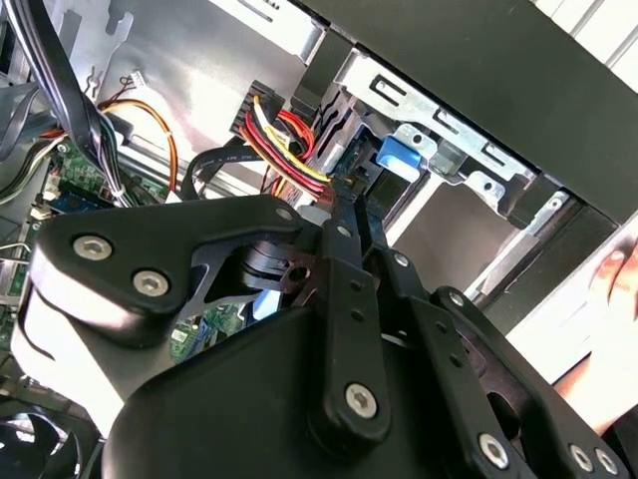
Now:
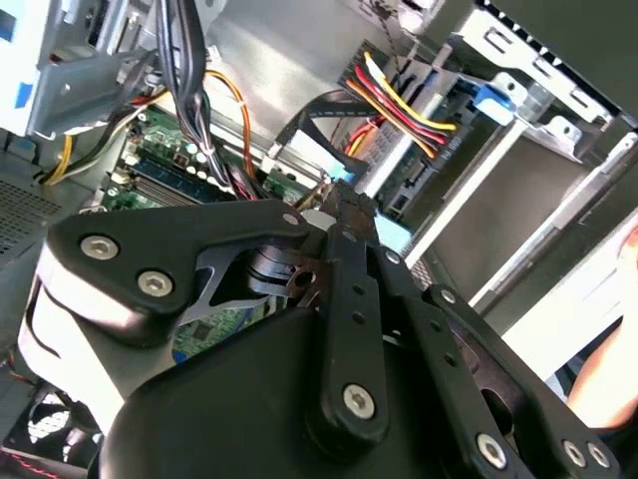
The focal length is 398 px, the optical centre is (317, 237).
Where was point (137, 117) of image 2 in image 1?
[55, 148]
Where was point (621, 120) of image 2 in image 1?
[545, 179]
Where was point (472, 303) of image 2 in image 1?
hidden
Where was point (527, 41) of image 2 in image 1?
[424, 92]
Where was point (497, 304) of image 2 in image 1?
hidden
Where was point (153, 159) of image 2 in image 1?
[77, 192]
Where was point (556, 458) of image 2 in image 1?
on the gripper
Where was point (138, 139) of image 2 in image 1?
[59, 171]
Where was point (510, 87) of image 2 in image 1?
[417, 139]
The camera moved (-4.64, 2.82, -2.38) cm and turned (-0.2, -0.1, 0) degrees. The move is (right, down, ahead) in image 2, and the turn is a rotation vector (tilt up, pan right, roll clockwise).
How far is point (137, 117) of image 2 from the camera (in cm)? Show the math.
Match in image 1: (55, 148)
Lens distortion: small
Corrected for the turn = (55, 148) rotated by (0.2, 0.1, 0) degrees = (56, 147)
Disparity in x = 56 - 137 = -81 px
Pixels from centre = 56 - 317 = -261 px
Depth = (focal length * move right - pixels from centre * move ahead) / disparity = (398 * (-4.64) - (-261) * (-2.38)) / (-81) = (-1846.72 - 621.18) / (-81) = -2467.9 / (-81) = 30.5 cm
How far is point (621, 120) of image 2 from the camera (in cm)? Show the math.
Match in image 1: (545, 179)
Lens distortion: small
Corrected for the turn = (545, 179) rotated by (0.2, 0.1, 0) degrees = (546, 178)
Disparity in x = 546 - 621 = -75 px
Pixels from centre = 546 - 317 = 229 px
Depth = (focal length * move right - pixels from centre * move ahead) / disparity = (398 * (-4.64) - 229 * (-2.38)) / (-75) = (-1846.72 - (-545.02)) / (-75) = -1301.7 / (-75) = 17.4 cm
